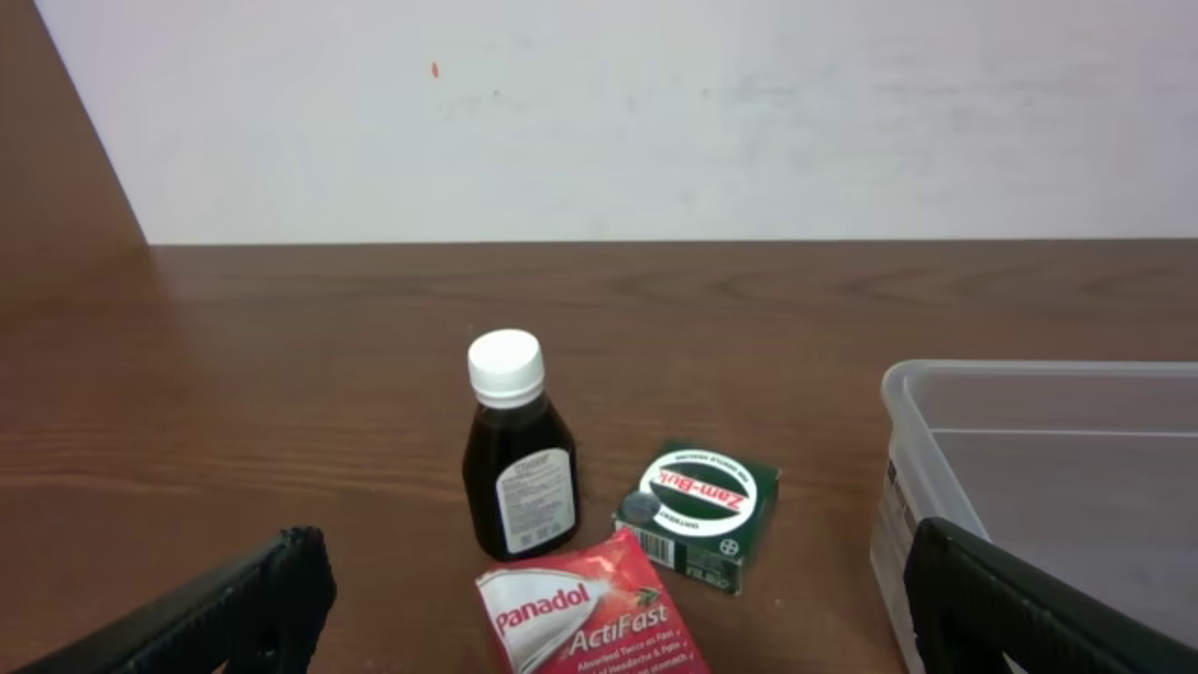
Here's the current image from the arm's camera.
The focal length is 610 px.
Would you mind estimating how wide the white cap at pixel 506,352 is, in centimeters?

2.9 centimeters

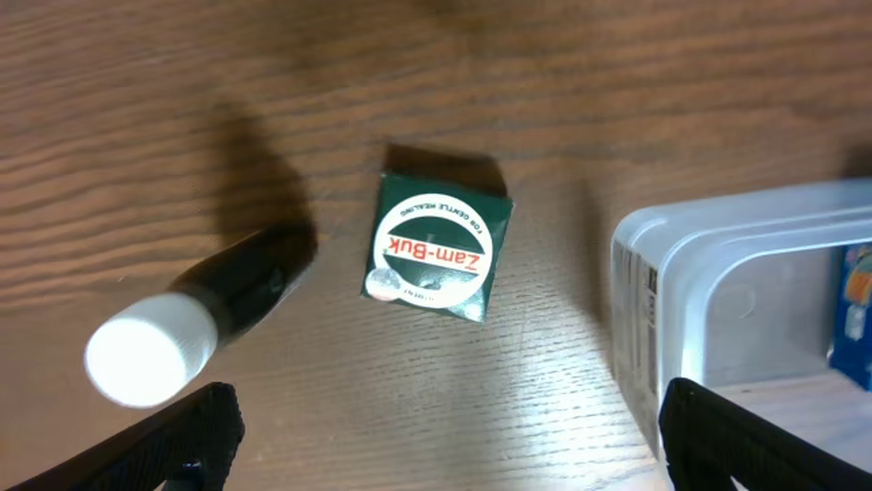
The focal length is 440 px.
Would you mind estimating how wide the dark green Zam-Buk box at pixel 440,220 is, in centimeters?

6.0 centimeters

